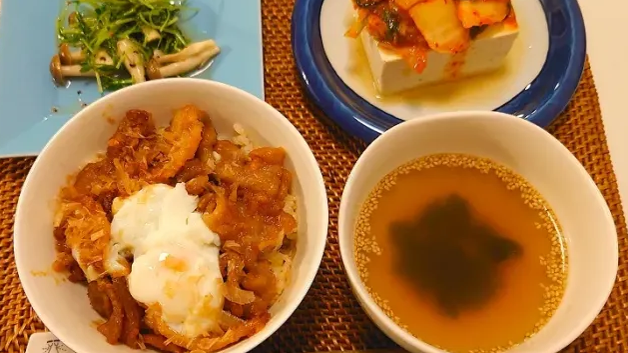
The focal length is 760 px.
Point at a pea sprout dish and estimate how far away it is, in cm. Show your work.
Location: (126, 36)
Edges: (56, 34), (218, 46)
Apparent span = sqrt((218 - 56)**2 + (46 - 34)**2) = 162 px
Actual span ~ 10.1 cm
Depth = focal length * actual span / apparent span = 760 * 10.1 / 162 = 47.4 cm
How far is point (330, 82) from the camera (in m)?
0.430
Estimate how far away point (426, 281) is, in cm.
37.4
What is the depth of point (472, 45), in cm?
42.1
